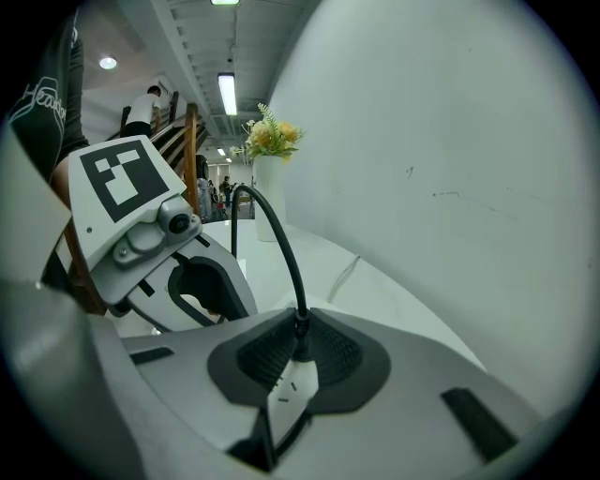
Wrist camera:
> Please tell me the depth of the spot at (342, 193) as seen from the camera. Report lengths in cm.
42.0 cm, roughly.
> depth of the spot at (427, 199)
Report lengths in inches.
Somewhere near 7.5 in.
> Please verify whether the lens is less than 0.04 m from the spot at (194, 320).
no
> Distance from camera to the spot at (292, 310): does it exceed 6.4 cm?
yes
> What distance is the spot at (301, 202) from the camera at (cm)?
74.4 cm.
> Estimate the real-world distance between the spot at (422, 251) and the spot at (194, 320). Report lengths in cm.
About 32.8 cm.
